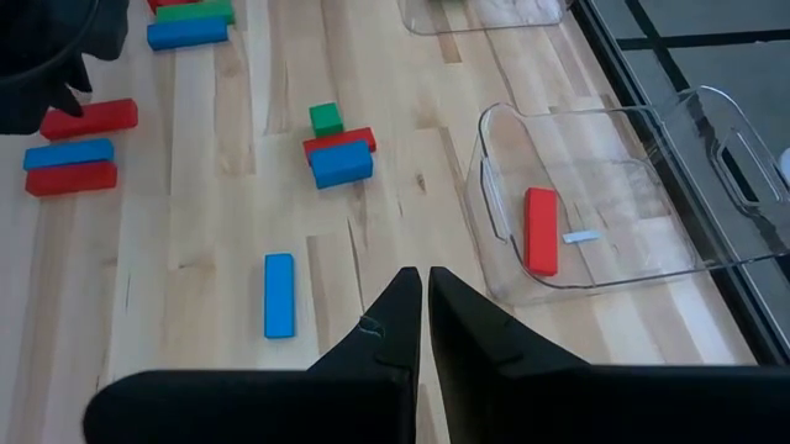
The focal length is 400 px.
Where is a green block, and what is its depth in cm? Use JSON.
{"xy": [325, 112], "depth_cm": 42.7}
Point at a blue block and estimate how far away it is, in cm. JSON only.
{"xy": [94, 149], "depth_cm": 40.4}
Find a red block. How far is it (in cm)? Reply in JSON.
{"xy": [53, 180], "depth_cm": 38.9}
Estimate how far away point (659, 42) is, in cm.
180.0
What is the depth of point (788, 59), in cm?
180.1
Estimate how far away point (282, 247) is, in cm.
39.2
